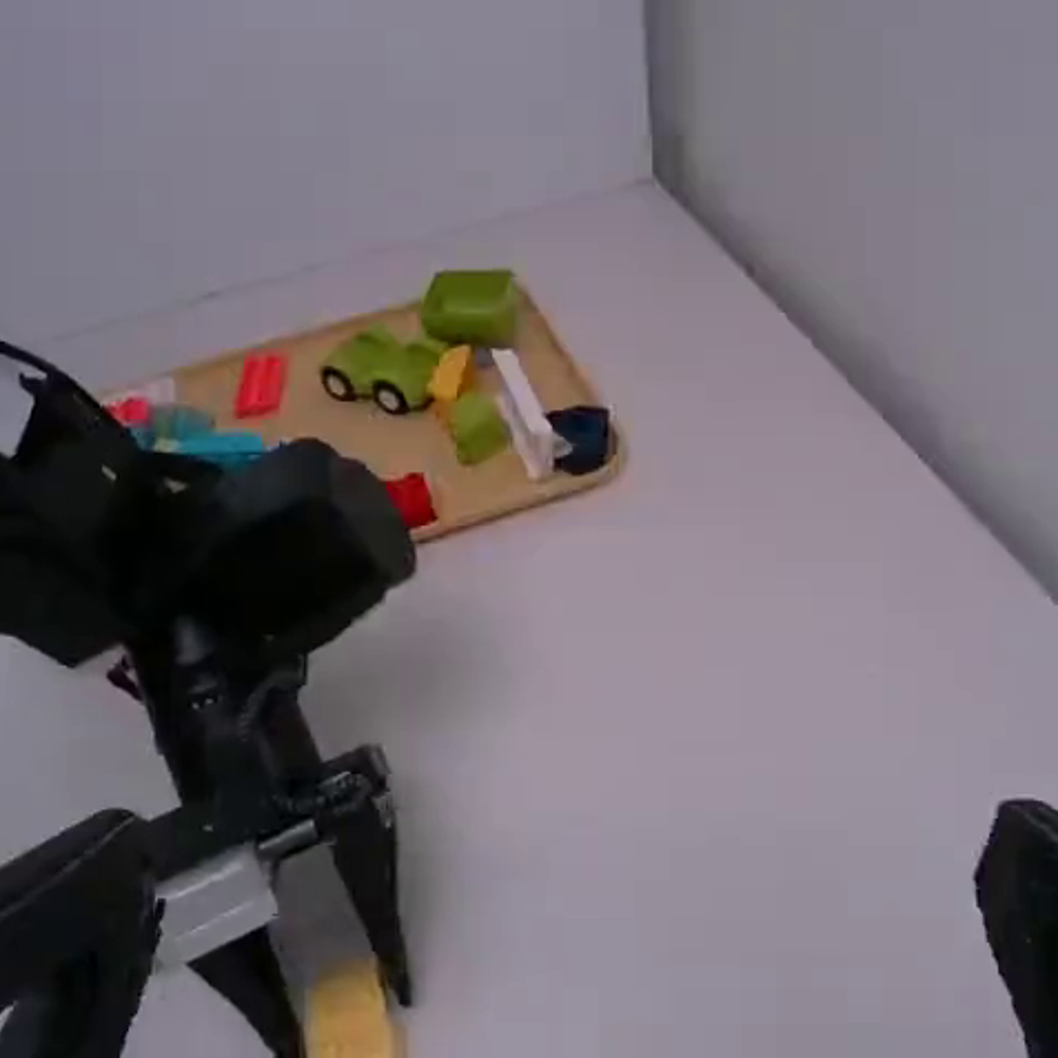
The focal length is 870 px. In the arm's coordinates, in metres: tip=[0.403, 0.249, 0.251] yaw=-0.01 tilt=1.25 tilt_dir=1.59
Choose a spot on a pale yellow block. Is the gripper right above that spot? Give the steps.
Pale yellow block: pixel (349, 1019)
Spot straight below the gripper: below the picture
Gap right in the picture ≈ -0.122 m
Gap up in the picture ≈ 0.072 m
Picture right, in the arm's axes = (cos(yaw), sin(yaw)) = (cos(-0.01), sin(-0.01)) = (1.000, -0.010)
Picture up, in the arm's axes = (-sin(yaw), cos(yaw)) = (0.010, 1.000)
Move = gap right × picture right + gap up × picture up = -0.122 × (1.000, -0.010) + 0.072 × (0.010, 1.000) = (-0.121, 0.073) m
New position = tip + move = (0.403, 0.249) + (-0.121, 0.073) = (0.282, 0.322) m
Length of the move = √((-0.121)² + 0.073²) = 0.141 m
Lined up (within 0.02 m)? 0.141 ≥ 0.02, so no
